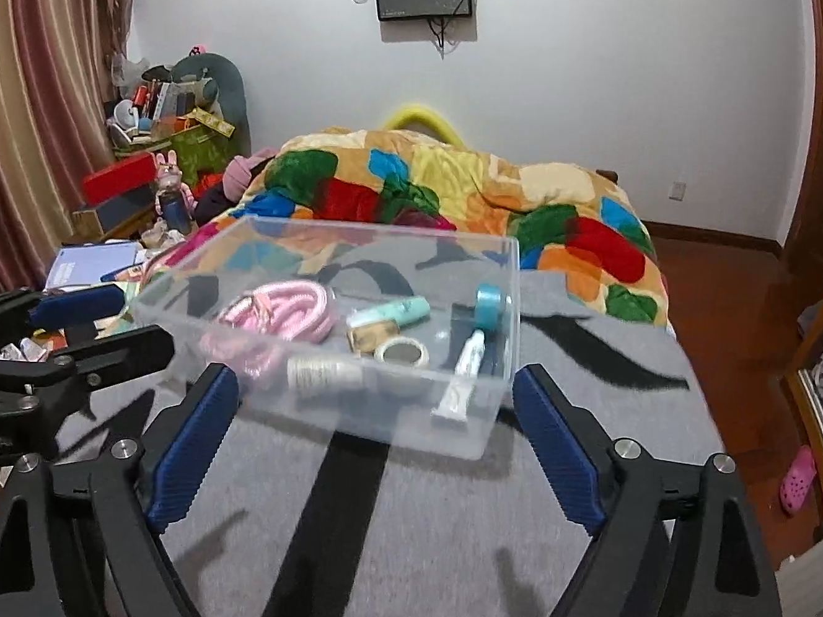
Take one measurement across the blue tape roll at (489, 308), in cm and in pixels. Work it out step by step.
Real size: about 3.8 cm
Opposite edges: (486, 332), (491, 285)
Apparent size = sqrt((491 - 486)^2 + (332 - 285)^2) = 47 px
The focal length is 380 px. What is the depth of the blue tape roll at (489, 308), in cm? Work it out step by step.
Depth = focal length * real size / apparent size = 380 * 3.8 / 47 = 30.7 cm
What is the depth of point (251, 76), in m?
1.71
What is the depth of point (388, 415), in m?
0.20
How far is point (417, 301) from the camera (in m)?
0.33
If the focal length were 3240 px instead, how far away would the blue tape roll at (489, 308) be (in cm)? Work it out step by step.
Depth = focal length * real size / apparent size = 3240 * 3.8 / 47 = 262.0 cm
